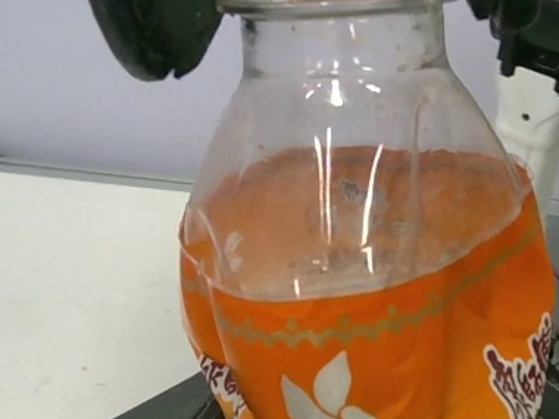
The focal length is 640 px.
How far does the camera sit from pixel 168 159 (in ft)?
3.287

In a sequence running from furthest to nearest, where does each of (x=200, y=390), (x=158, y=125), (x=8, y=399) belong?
(x=158, y=125), (x=8, y=399), (x=200, y=390)

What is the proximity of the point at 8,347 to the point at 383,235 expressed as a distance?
72.1 centimetres

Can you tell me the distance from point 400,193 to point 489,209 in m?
0.013

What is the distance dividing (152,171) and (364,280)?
974mm

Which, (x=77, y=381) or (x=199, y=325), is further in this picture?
(x=77, y=381)

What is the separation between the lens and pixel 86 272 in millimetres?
806

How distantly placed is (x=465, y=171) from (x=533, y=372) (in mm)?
28

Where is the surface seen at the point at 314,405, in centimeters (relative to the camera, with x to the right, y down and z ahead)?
(0.4, 2.2, 7.0)

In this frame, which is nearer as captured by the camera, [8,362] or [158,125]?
[8,362]

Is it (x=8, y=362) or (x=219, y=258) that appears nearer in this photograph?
(x=219, y=258)

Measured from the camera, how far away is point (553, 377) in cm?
62.5

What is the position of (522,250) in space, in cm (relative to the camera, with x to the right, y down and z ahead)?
(3.2, 0.5, 8.0)

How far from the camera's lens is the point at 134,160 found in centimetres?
102.0

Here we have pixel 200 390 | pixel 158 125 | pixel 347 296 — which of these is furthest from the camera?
pixel 158 125

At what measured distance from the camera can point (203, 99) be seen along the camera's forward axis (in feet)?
3.034

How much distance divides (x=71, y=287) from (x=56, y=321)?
0.174 ft

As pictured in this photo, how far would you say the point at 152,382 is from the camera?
26.27 inches

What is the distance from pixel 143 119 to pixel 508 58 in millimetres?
627

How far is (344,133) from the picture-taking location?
0.077 m

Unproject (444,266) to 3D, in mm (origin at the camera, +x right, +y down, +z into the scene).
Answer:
(19, 7, 72)

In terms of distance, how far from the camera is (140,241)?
0.849 meters

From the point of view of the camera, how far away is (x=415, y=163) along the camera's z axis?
0.247 feet
